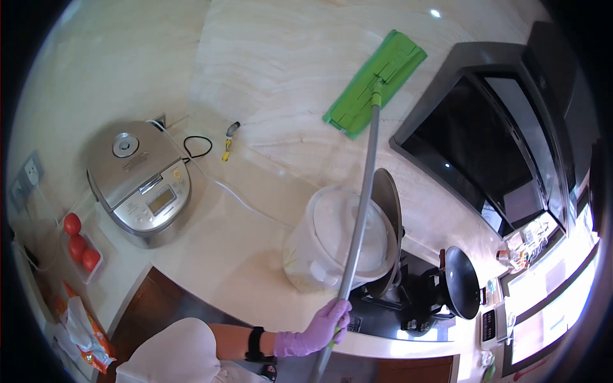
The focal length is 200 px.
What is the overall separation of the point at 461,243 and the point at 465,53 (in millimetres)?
966

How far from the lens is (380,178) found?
21.57 inches

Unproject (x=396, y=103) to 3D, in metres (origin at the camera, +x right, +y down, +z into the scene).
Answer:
(0.292, -0.276, 0.545)

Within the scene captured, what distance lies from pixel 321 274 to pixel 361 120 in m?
0.47

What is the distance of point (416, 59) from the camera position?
41.6 cm

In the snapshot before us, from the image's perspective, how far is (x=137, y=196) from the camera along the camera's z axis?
31.5 cm

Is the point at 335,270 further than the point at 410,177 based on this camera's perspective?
No

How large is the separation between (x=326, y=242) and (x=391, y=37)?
591 mm

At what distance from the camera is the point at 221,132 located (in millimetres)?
781

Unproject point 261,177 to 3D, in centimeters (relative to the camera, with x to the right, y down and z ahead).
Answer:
(-18.6, -4.6, 80.7)

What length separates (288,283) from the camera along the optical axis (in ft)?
1.83

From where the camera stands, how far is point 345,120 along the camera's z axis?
60.4 cm

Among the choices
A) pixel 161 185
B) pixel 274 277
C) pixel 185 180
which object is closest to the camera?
pixel 161 185

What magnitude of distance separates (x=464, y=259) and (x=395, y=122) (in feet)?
2.67

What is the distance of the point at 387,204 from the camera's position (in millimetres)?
556

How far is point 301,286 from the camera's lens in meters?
0.51

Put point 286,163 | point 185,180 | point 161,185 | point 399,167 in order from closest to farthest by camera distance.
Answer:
point 161,185, point 185,180, point 399,167, point 286,163

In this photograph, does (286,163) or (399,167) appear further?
(286,163)

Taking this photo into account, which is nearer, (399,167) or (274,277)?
(274,277)

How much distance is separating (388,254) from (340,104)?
466 mm

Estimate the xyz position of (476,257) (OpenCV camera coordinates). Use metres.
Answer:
(1.108, 0.447, 0.853)

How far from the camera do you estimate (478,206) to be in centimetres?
136.6

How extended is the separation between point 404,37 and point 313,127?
1.492ft
